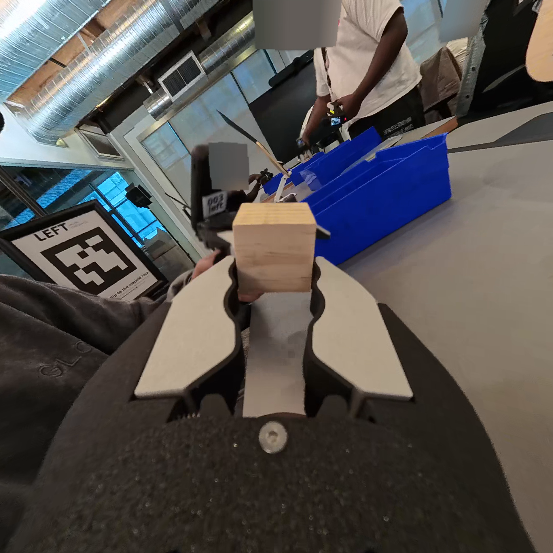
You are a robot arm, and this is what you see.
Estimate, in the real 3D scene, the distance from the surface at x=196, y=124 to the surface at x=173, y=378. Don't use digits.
five hundred fifty-one centimetres
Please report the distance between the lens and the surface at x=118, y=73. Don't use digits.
two hundred seventy centimetres
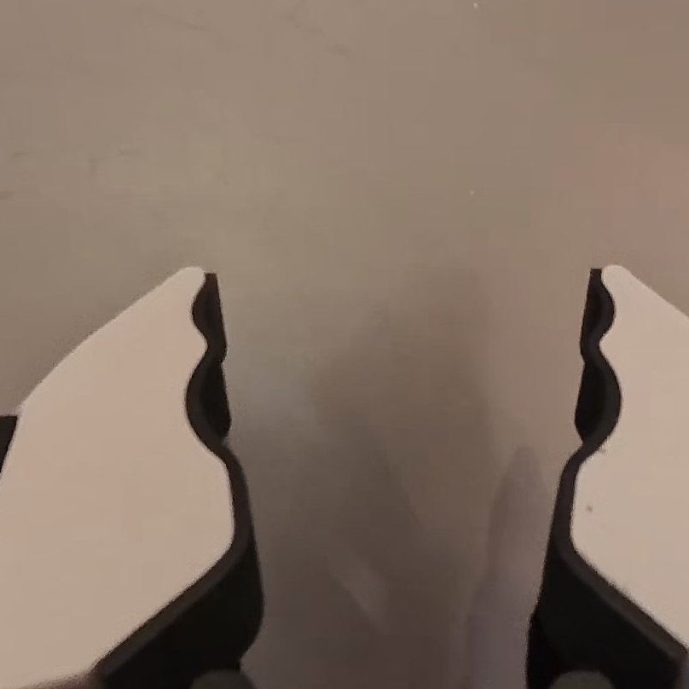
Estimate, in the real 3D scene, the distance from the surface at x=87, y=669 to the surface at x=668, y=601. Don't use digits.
five centimetres
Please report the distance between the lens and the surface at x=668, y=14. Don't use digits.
twenty-four centimetres
